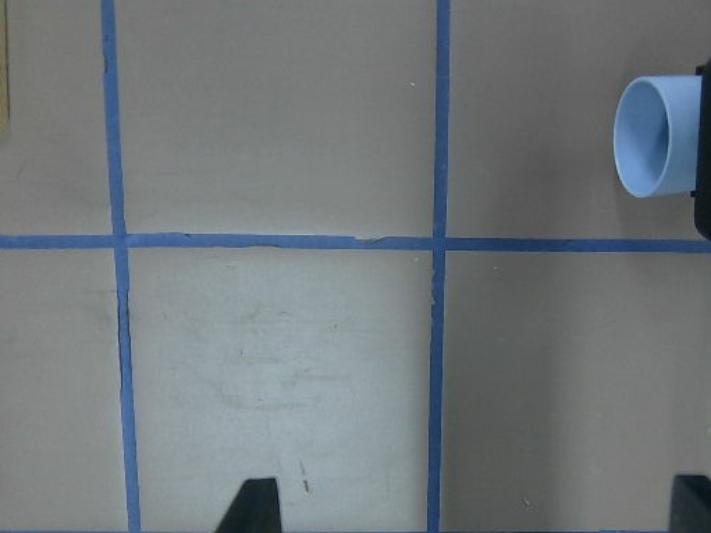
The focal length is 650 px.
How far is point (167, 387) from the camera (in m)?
0.505
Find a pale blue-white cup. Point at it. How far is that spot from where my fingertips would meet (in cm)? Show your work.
Where the fingertips would meet: at (474, 489), depth ≈ 15.9 cm
Pale blue-white cup: at (658, 110), depth ≈ 42.3 cm
Forward = object depth - fingertip depth = 42.3 - 15.9 = 26.4 cm
Right of the fingertips ≈ 13.9 cm
Down from the fingertips ≈ -18.2 cm
Total distance = sqrt(forward^2 + right^2 + down^2) = sqrt(26.4^2 + 13.9^2 + (-18.2)^2) = 34.9 cm
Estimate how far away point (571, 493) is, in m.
0.528
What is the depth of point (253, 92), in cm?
47.1
